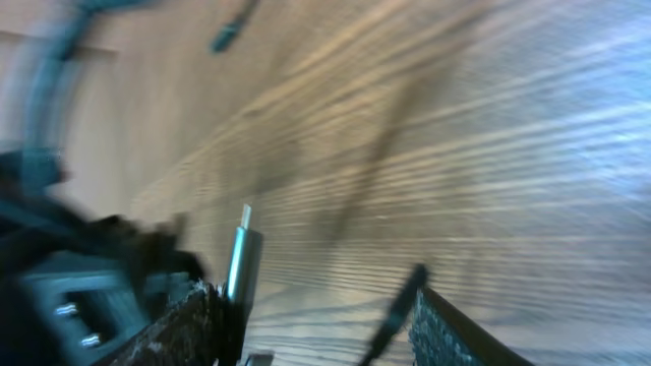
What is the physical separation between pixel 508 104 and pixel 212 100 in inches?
12.39

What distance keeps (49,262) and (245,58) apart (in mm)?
217

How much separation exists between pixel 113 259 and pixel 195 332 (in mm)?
126

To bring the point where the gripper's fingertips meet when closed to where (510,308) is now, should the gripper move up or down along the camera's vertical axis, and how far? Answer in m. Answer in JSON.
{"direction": "down", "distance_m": 0.019}

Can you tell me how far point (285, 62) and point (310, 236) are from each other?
0.134 m

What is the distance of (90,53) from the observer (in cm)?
85.3

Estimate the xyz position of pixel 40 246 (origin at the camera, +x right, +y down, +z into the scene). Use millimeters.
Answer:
(-147, 34, 170)

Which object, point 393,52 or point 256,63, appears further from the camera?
point 256,63

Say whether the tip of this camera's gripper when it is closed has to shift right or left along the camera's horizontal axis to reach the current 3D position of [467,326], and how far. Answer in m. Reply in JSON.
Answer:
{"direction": "right", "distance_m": 0.030}

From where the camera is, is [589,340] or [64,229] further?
[64,229]

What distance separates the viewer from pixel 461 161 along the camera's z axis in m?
0.151

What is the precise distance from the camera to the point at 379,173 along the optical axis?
18.9 cm

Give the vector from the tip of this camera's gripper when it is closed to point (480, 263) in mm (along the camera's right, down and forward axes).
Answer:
(71, 2, 53)

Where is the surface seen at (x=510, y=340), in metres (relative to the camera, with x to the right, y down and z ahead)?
(0.080, 0.068, 0.140)

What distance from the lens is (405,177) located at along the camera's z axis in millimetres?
176

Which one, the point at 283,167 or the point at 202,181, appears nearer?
the point at 283,167

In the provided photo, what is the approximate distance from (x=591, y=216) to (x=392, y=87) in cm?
10.6

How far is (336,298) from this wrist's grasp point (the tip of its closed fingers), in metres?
0.141

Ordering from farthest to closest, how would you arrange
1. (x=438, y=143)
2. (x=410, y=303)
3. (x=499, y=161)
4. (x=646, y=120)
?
(x=410, y=303)
(x=438, y=143)
(x=499, y=161)
(x=646, y=120)

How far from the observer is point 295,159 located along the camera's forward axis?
25.2cm

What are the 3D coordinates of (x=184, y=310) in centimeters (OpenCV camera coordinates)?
(-3.1, 2.9, 7.3)

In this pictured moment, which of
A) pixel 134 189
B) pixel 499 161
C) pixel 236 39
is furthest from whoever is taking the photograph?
pixel 134 189

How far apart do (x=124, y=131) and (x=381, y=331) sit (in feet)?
2.776

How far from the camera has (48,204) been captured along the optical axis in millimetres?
179

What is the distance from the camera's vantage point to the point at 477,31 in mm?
141

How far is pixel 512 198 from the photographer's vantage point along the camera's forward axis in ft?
0.444

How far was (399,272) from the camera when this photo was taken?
184 mm
